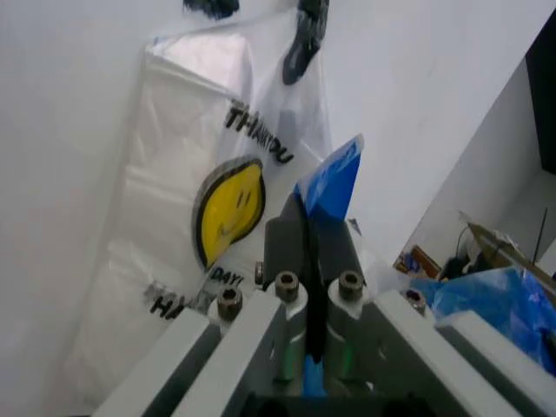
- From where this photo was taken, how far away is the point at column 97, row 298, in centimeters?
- about 28 cm
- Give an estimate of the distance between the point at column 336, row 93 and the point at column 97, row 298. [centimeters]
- about 36 cm
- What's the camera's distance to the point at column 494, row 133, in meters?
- about 4.26 m
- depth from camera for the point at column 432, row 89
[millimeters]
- about 509 mm
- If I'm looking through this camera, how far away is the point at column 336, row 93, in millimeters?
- about 411 mm
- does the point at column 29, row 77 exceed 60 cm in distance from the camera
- no
